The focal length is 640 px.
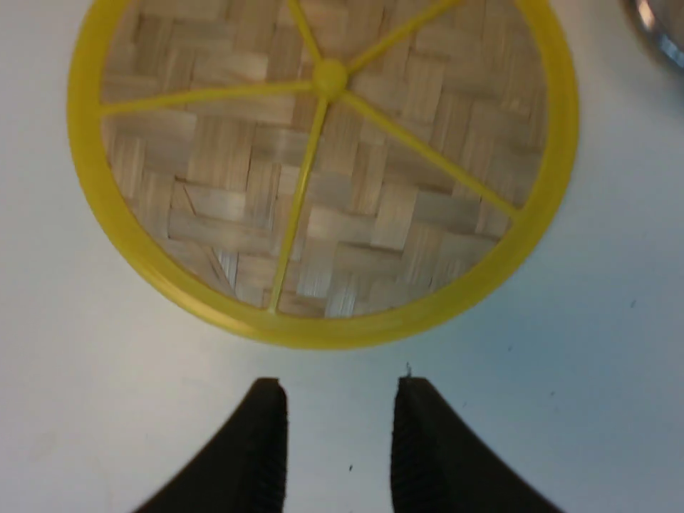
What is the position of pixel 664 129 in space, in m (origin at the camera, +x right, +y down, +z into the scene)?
(0.151, -0.060, 0.308)

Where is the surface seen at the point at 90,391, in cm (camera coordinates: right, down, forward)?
(-11.0, 5.9, 28.0)

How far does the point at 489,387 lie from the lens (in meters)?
0.291

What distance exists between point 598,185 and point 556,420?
0.359 feet

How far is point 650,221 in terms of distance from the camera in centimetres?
30.2

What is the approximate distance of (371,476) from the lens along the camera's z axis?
11.26 inches

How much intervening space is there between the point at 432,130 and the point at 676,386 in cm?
16.2

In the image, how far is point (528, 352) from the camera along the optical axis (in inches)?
11.55

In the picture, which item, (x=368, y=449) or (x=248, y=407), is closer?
(x=248, y=407)

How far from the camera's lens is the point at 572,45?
30.9 centimetres

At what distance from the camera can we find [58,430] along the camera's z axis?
278 mm

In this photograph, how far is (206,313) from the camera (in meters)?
0.270

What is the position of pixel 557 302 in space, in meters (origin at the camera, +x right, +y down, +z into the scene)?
(0.098, 0.021, 0.296)

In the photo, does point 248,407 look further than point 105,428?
No

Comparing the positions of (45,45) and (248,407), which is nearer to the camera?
(248,407)

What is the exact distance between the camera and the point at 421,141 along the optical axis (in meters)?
0.268

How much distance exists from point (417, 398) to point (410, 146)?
178 mm

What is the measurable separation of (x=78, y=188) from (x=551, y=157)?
0.208m

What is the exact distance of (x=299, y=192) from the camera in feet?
0.862

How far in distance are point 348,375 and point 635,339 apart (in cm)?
13.3

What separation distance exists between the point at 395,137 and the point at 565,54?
0.092 m
